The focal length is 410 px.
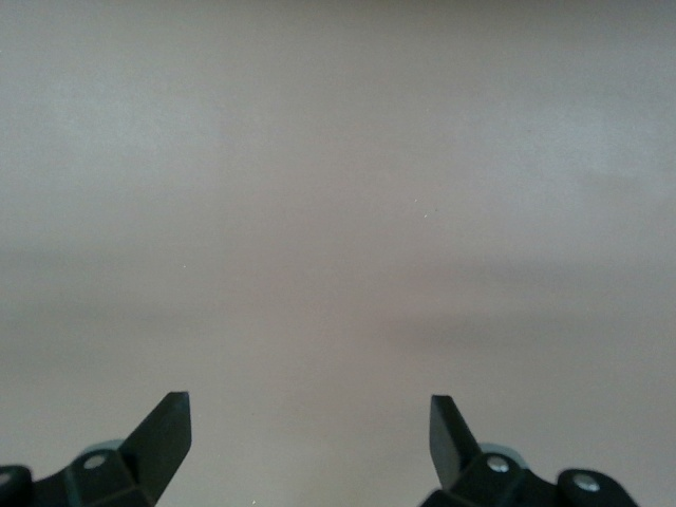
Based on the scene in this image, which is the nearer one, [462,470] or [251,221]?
[462,470]

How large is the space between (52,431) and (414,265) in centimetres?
54.8

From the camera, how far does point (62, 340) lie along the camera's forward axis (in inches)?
21.24

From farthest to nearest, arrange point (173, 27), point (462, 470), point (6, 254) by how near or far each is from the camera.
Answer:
point (6, 254), point (173, 27), point (462, 470)

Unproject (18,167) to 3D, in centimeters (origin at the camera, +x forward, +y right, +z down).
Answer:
(49.9, -39.7, -10.8)

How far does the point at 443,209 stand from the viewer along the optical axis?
1.697ft

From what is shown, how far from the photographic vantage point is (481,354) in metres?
0.55

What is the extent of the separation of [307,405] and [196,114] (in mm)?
404

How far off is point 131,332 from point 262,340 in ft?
0.57

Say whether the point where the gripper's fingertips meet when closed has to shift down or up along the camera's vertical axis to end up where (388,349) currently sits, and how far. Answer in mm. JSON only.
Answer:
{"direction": "down", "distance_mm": 66}

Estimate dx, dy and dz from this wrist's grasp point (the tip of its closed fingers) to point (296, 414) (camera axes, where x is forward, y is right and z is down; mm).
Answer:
(399, -51, 161)

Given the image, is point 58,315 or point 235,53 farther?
point 58,315

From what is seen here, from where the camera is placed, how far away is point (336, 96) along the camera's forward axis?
49.2 centimetres

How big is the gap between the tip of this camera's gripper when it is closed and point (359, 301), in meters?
0.37

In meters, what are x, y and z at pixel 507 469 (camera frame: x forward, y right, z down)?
(0.101, 0.042, 0.054)

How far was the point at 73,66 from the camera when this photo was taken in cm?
48.0

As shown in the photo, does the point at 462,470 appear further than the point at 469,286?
No

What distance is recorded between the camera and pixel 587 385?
0.56 meters

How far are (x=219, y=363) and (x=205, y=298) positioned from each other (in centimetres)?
9.2

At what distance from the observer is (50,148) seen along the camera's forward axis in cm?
49.6

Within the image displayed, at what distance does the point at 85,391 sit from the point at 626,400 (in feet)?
2.46

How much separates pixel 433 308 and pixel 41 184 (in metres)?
0.52

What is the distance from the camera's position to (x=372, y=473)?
580 millimetres

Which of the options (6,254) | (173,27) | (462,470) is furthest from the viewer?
(6,254)

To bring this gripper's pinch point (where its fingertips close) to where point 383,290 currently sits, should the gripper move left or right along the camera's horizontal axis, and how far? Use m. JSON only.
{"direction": "right", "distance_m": 0.067}

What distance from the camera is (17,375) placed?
547 millimetres

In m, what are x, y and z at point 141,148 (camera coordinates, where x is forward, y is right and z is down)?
(0.498, -0.245, -0.131)
